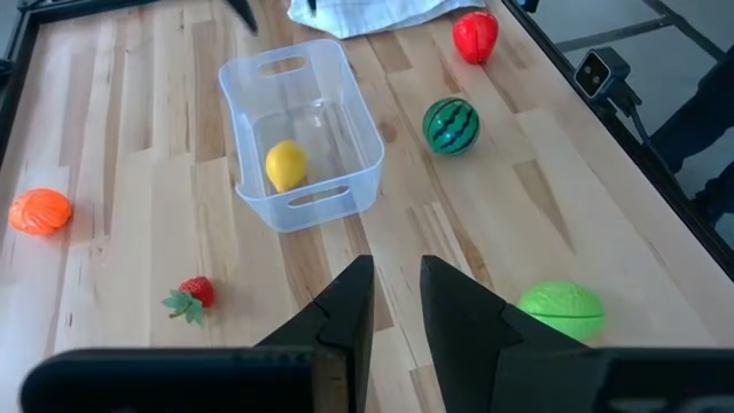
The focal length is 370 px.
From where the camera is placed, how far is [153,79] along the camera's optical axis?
0.526 m

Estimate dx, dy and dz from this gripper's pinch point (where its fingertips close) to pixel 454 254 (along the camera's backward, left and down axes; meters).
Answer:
(-0.263, -0.075, 0.025)

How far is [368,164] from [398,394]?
0.788 ft

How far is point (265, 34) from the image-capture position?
1.848 ft

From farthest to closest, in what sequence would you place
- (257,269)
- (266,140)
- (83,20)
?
1. (83,20)
2. (266,140)
3. (257,269)

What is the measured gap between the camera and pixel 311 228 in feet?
1.294

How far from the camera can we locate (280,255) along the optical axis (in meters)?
0.381

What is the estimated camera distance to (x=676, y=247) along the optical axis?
0.365 metres

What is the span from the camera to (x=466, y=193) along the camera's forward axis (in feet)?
1.334

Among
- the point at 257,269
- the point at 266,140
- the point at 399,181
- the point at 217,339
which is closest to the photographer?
the point at 217,339

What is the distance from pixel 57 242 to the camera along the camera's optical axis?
400 mm

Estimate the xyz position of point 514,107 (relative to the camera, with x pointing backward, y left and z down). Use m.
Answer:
(-0.466, -0.182, -0.130)

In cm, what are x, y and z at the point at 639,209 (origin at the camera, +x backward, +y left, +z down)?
(-38.7, -28.3, -0.1)

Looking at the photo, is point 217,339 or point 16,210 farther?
point 16,210

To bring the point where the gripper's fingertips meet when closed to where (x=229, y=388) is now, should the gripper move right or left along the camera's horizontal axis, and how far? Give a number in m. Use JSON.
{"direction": "left", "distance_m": 0.024}

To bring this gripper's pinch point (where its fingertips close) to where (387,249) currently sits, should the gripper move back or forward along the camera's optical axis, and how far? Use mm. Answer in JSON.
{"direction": "forward", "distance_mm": 269}

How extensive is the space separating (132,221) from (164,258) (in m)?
0.067

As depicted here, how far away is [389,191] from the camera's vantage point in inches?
16.26

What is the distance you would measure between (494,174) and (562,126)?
0.115 meters

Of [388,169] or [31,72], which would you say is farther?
[31,72]

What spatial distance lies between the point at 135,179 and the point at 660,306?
0.568 m

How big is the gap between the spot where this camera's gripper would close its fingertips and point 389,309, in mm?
250

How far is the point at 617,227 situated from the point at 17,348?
1.956 ft

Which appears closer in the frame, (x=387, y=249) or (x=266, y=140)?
(x=387, y=249)

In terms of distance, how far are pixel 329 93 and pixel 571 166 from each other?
0.310m

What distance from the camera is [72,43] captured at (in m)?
0.579

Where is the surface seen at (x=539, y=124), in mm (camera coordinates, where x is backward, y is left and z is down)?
(-450, -206, -105)
